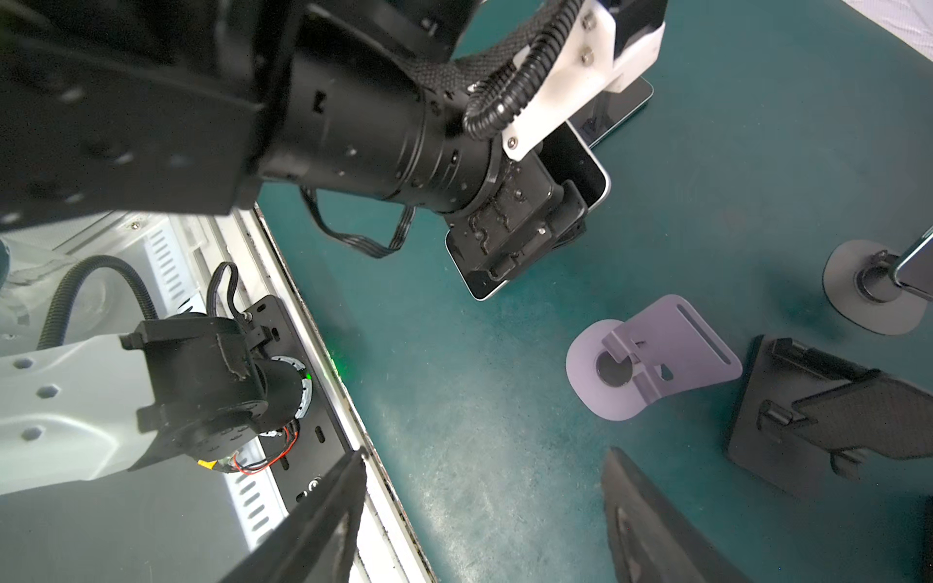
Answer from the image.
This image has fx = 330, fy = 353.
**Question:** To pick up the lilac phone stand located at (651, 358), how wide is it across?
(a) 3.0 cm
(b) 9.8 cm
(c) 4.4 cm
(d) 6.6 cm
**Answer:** (d)

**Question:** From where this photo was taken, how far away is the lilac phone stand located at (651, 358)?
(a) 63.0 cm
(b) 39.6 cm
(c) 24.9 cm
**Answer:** (c)

